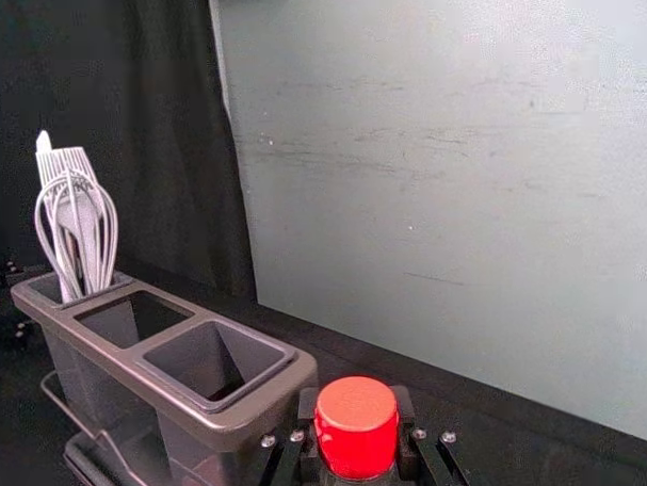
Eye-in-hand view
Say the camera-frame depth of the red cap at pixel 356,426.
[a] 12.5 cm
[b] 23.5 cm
a

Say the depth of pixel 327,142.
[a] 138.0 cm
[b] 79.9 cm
b

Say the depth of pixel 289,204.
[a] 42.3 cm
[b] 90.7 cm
b

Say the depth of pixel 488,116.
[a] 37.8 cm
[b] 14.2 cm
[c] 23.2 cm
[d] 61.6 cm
d

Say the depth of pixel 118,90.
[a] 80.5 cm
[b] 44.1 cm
a

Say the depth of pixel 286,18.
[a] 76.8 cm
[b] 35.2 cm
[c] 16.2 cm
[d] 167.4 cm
a

